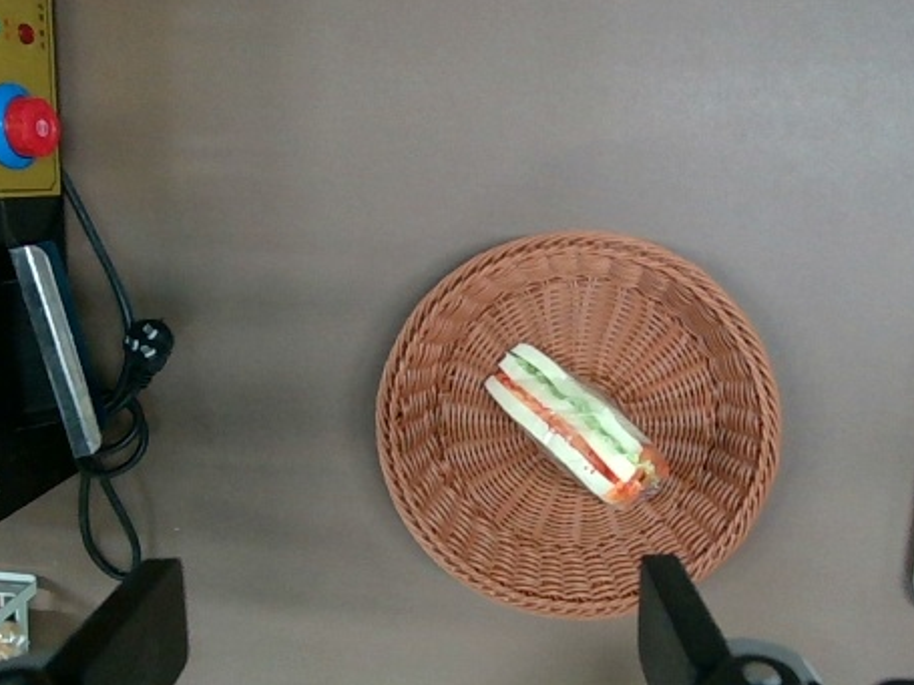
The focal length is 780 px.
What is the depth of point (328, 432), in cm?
64.0
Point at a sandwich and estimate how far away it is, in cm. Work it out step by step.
Pixel: (573, 422)
Edges: (504, 357), (645, 490)
Size in pixels = sqrt((645 - 504)^2 + (490 - 357)^2) = 194 px
Actual size: about 14.3 cm
Distance = focal length * actual size / size in pixels = 780 * 14.3 / 194 = 57.5 cm
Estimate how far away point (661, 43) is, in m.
0.57
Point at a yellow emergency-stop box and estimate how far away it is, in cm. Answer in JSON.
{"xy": [11, 61], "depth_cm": 53.5}
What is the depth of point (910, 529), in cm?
62.5
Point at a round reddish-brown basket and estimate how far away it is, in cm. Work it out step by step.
Pixel: (463, 505)
Edges: (393, 501), (759, 343)
Size in pixels = sqrt((759 - 393)^2 + (501 - 343)^2) = 399 px
Actual size: about 29.3 cm
Distance = focal length * actual size / size in pixels = 780 * 29.3 / 399 = 57.3 cm
